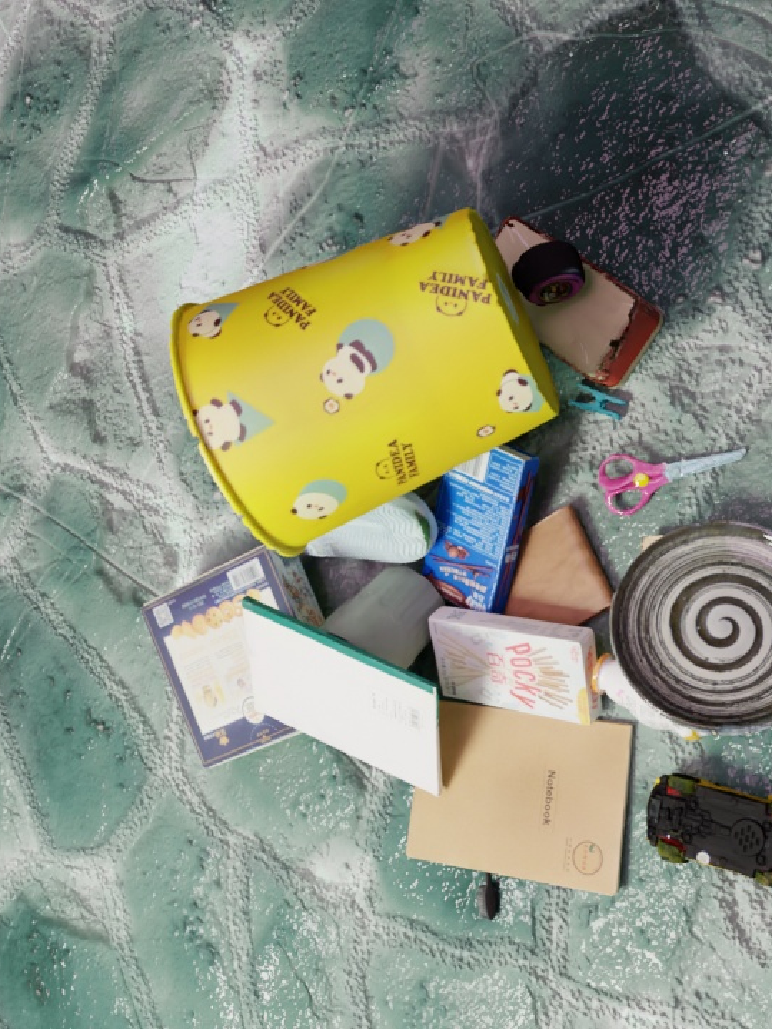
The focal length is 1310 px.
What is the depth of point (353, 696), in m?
1.182
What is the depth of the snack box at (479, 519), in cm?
118.4
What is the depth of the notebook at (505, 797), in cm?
117.2
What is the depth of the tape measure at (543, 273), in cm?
110.6
